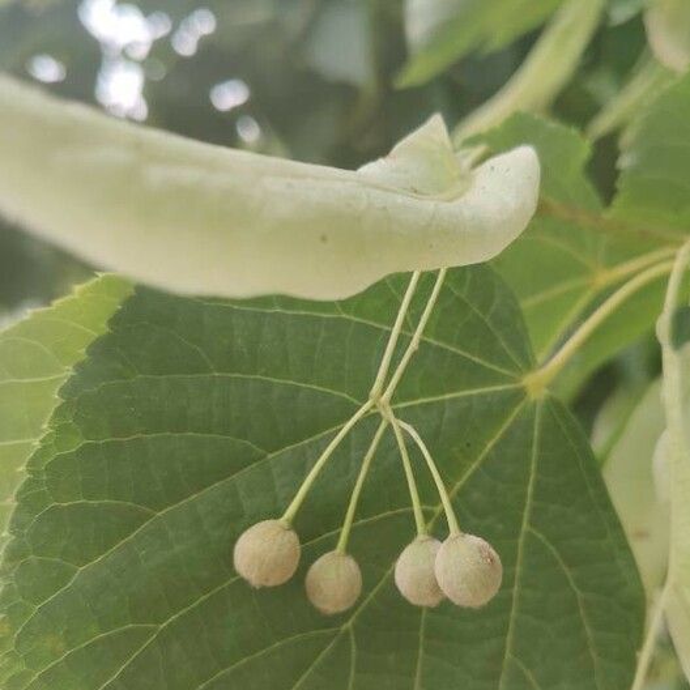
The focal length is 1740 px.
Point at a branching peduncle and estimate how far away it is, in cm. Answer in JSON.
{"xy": [383, 410], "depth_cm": 18.6}
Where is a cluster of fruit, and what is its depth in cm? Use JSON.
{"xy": [344, 578], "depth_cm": 18.4}
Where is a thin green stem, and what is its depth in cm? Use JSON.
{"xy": [591, 327], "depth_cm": 21.0}
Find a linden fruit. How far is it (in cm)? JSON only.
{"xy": [468, 570], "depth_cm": 17.6}
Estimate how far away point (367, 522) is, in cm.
19.5
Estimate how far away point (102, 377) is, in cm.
18.9
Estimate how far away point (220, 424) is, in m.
0.191
